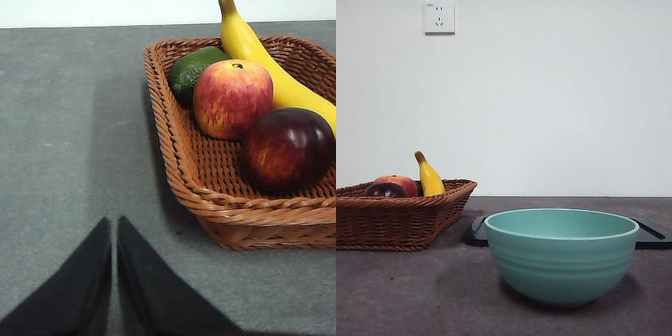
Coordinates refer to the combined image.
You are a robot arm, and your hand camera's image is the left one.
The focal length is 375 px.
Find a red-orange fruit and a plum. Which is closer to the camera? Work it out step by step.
Red-orange fruit: at (231, 98), depth ≈ 31.9 cm
Plum: at (288, 150), depth ≈ 26.0 cm
Comparison: 26.0 < 31.9
Closer to the camera: plum
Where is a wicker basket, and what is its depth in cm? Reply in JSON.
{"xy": [191, 179], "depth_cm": 22.9}
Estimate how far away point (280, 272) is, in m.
0.244
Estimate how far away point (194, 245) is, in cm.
26.3
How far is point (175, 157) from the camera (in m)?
0.249
